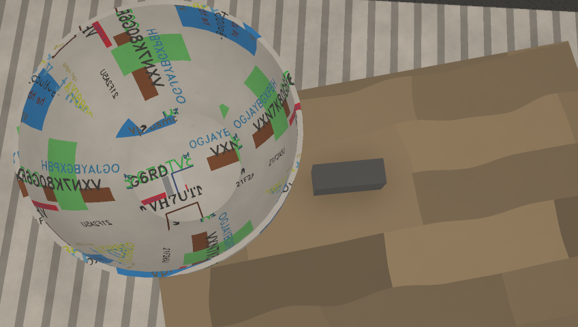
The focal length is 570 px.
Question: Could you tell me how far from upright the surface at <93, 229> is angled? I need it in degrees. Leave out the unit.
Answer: 23

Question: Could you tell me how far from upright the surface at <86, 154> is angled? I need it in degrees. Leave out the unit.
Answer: 30

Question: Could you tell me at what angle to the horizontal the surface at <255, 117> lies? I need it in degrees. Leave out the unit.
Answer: 57

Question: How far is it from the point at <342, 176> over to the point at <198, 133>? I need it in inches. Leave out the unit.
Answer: 6.8

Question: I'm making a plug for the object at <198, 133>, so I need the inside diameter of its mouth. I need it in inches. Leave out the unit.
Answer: 9.7

